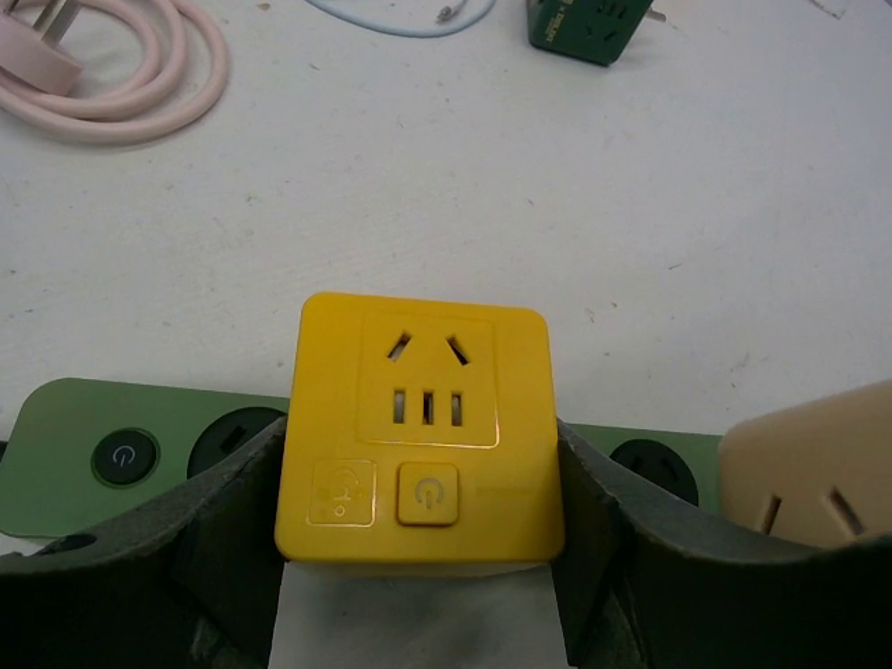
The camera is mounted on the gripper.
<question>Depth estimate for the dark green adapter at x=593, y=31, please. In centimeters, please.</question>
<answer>Approx. 31 centimeters.</answer>
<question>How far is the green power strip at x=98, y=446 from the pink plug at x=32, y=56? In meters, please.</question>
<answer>Approx. 0.16 meters.</answer>
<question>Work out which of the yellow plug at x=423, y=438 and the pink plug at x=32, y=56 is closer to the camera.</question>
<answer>The yellow plug.</answer>
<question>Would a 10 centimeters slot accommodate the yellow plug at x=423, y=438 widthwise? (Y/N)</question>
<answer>Y.</answer>
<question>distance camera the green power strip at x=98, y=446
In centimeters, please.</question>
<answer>Approx. 16 centimeters.</answer>
